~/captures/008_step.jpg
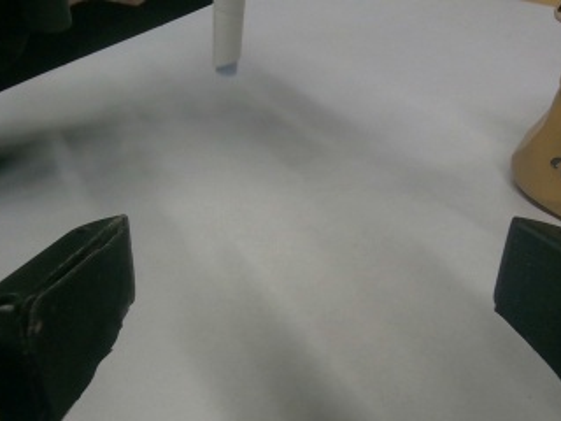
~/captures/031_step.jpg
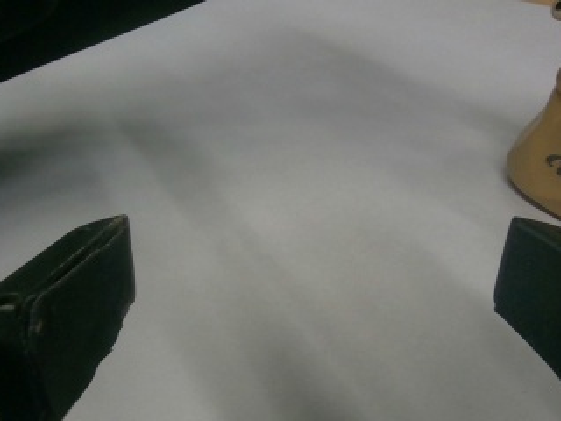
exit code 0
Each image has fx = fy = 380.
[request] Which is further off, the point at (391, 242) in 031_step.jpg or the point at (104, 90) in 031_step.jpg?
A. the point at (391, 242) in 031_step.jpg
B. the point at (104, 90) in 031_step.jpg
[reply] B.
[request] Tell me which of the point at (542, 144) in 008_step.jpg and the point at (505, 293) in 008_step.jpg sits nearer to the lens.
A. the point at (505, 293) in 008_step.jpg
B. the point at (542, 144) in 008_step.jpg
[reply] A.
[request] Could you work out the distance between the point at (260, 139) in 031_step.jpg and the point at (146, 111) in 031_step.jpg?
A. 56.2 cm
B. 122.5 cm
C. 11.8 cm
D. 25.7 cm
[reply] C.
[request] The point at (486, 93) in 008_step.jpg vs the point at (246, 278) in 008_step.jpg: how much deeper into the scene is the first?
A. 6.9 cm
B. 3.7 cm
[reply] A.
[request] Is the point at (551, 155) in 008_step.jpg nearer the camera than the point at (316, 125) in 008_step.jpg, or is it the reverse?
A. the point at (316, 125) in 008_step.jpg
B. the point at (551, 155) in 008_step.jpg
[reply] B.
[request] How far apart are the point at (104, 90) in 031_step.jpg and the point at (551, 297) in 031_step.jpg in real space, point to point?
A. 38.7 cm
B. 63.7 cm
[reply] A.
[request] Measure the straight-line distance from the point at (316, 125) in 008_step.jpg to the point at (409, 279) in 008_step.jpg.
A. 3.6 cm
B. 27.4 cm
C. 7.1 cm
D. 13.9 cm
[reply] D.
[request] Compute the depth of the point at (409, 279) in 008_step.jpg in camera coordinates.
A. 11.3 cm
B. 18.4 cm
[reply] B.
